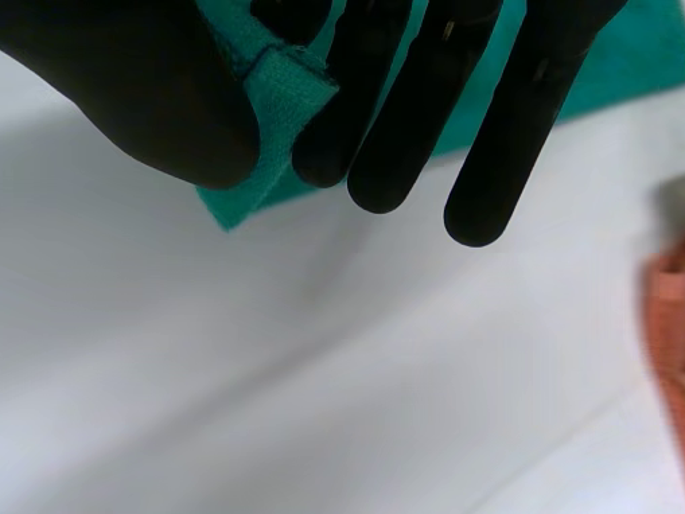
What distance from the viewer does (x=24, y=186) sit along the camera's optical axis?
241mm

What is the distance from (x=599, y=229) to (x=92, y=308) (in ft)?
0.994

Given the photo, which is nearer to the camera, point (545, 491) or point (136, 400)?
point (136, 400)

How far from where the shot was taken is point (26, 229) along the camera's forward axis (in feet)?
0.797

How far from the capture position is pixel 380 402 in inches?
12.03

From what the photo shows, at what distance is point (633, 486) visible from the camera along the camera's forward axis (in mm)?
368

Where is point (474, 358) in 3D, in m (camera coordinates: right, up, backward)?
(0.078, -0.060, -0.323)

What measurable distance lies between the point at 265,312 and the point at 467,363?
0.412 feet

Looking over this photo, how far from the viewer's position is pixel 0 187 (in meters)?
0.239

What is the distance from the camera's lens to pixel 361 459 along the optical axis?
305 millimetres

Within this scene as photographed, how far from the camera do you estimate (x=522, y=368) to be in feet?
1.096

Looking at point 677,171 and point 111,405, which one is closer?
point 111,405

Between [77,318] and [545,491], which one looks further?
[545,491]

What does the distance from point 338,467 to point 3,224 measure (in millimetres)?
215

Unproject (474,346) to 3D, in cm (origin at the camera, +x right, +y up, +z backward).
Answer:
(7.7, -5.3, -32.2)

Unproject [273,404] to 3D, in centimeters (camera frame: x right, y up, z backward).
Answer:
(-3.7, -7.9, -28.7)

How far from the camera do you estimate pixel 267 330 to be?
0.282 meters

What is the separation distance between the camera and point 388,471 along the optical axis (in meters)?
0.311

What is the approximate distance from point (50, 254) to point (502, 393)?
10.42 inches

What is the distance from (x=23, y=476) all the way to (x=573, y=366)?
0.317 metres

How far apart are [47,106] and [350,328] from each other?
191 millimetres
